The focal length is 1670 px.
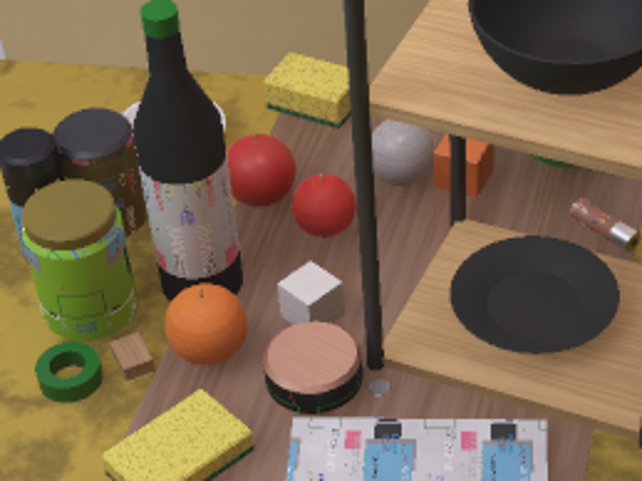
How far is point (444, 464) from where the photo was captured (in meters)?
1.36

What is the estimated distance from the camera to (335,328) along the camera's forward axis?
4.768 feet

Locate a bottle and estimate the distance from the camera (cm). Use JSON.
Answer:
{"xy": [184, 167], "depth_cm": 141.9}

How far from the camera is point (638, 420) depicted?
1383 millimetres

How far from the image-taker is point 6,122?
1.76 metres

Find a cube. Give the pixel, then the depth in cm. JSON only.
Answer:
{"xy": [311, 296], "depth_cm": 147.7}

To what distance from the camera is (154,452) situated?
1375 millimetres

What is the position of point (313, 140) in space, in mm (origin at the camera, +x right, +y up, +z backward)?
(-7, 101, -1703)

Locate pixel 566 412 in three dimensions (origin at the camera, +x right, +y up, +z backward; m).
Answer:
(0.207, -0.145, -1.398)

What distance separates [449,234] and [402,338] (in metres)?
0.14

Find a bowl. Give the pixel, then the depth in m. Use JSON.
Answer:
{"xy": [571, 16], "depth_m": 1.313}

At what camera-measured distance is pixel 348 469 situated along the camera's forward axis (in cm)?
136.3

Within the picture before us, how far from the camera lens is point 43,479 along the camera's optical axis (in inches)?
54.98

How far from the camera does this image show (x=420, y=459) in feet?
4.48
